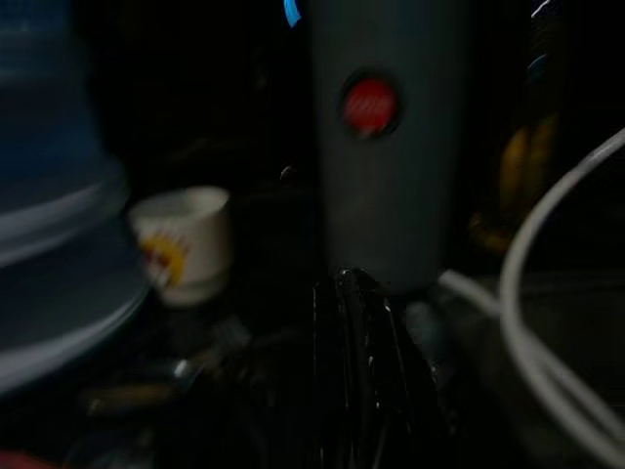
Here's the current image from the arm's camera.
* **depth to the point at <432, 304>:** 34.6 cm.
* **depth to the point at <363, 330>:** 7.7 cm.
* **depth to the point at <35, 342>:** 28.0 cm.
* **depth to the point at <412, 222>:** 31.0 cm.
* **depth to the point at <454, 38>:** 25.6 cm.
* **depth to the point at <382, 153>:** 28.1 cm.
